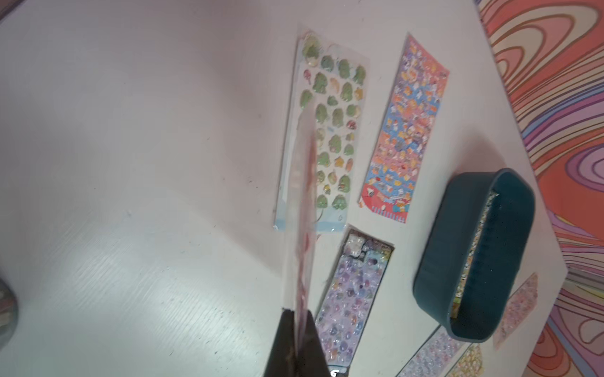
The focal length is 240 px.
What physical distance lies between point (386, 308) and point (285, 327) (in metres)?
0.339

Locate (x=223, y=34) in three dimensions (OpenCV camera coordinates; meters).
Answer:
(-0.072, -0.130, 0.213)

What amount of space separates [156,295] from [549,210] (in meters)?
0.888

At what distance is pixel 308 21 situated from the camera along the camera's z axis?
0.250m

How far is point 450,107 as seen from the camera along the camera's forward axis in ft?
1.243

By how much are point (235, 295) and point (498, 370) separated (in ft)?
2.313

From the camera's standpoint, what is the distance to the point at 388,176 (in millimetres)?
334

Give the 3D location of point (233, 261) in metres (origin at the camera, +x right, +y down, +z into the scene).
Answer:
(-0.071, 0.071, 0.244)

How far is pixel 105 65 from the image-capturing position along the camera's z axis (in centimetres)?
17.7

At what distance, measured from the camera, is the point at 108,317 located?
0.645 feet

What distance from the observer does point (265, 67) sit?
235 mm

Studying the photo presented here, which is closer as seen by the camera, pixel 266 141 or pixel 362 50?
pixel 266 141

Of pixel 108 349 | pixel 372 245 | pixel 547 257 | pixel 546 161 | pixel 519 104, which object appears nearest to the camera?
pixel 108 349

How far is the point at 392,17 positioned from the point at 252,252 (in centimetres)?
31.5

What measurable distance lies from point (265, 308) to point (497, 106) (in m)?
0.503

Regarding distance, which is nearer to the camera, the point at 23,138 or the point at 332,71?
the point at 23,138

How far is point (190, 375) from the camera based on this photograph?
0.774 feet

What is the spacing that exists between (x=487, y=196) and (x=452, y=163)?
3.17 inches

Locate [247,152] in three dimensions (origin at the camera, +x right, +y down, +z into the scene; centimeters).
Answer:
(-5.5, -3.4, 23.6)

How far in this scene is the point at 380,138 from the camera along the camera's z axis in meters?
0.318

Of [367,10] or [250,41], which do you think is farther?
[367,10]

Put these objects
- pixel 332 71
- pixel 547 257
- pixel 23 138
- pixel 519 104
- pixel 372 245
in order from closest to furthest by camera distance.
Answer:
pixel 23 138 < pixel 332 71 < pixel 372 245 < pixel 519 104 < pixel 547 257

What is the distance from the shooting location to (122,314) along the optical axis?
20.1 cm
